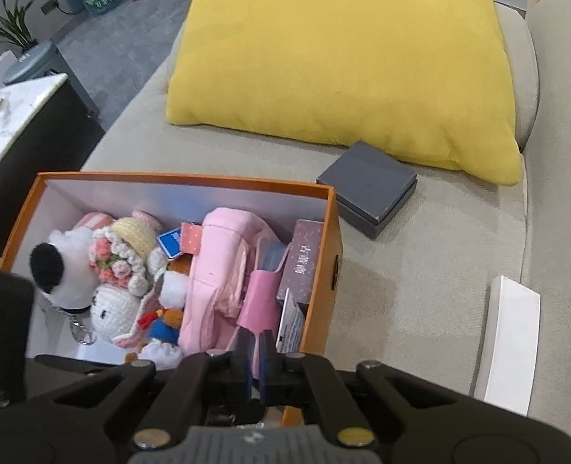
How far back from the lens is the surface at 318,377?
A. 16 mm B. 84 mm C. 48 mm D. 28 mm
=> B
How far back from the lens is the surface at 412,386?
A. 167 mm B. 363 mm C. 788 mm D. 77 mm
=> D
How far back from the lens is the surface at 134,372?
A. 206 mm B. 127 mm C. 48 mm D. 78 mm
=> D
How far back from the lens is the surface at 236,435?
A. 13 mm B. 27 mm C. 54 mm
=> C
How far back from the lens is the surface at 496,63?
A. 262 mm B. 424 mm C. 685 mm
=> A
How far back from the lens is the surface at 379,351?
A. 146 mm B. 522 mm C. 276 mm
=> C
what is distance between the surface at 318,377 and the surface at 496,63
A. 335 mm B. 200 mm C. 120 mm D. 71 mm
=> A
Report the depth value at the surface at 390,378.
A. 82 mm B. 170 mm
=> A
